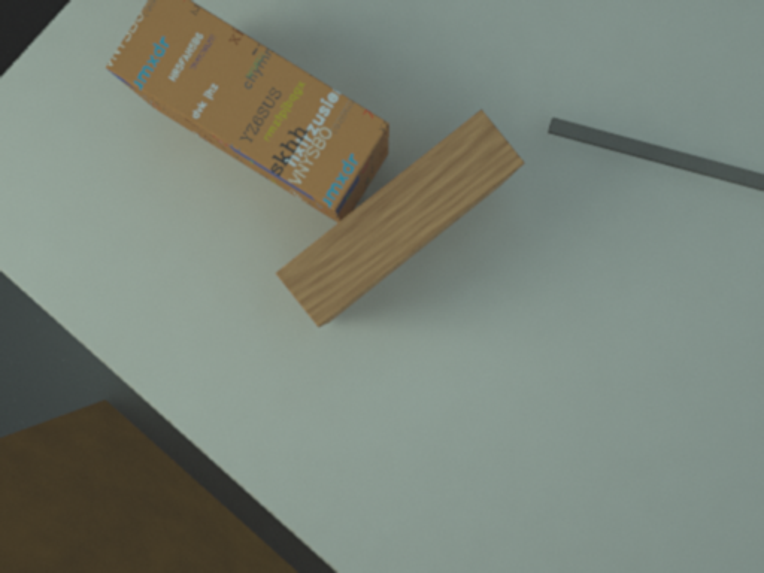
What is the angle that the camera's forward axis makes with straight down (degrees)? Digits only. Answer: 1
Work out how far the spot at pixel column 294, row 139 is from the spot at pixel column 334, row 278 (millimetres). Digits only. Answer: 67
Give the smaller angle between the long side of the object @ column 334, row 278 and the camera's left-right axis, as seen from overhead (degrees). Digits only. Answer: 39
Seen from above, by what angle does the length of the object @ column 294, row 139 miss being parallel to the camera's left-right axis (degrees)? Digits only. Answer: 32
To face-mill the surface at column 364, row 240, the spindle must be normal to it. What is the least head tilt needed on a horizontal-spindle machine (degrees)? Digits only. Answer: 90
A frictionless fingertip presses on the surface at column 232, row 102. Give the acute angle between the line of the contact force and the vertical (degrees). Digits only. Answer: 0
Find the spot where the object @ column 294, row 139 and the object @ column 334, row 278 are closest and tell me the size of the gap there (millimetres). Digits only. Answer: 5
